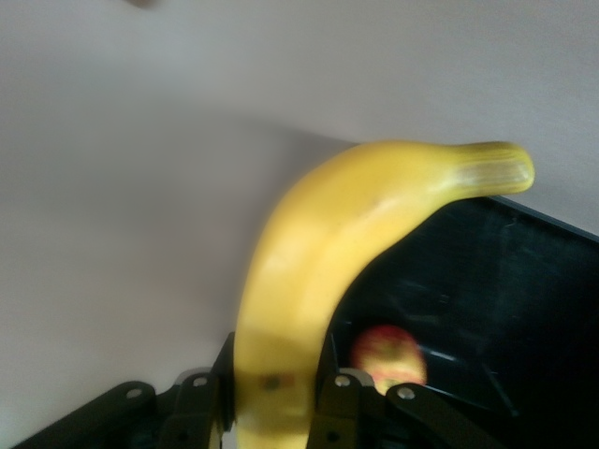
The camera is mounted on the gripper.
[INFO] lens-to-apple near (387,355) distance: 12.9 inches
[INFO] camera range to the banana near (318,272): 4.6 inches
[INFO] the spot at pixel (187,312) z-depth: 15.7 inches
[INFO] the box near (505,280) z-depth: 14.1 inches
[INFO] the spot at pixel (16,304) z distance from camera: 16.2 inches
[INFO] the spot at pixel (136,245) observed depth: 14.8 inches
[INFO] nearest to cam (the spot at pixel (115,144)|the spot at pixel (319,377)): The spot at pixel (319,377)
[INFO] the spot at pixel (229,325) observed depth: 15.8 inches
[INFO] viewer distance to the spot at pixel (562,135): 12.4 inches
